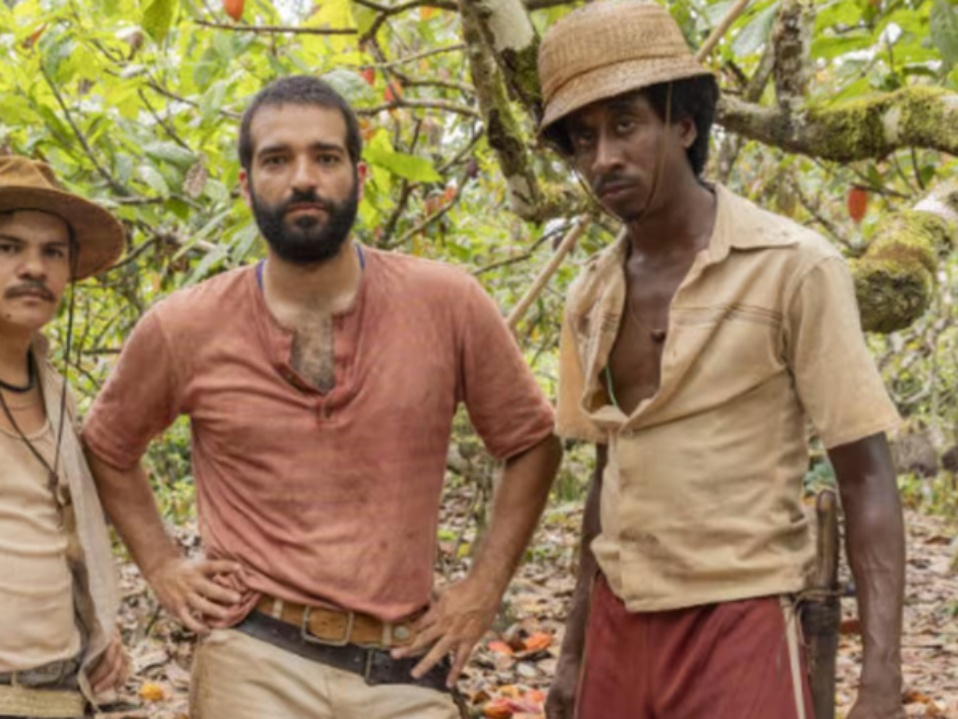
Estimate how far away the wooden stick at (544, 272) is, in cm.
350.4
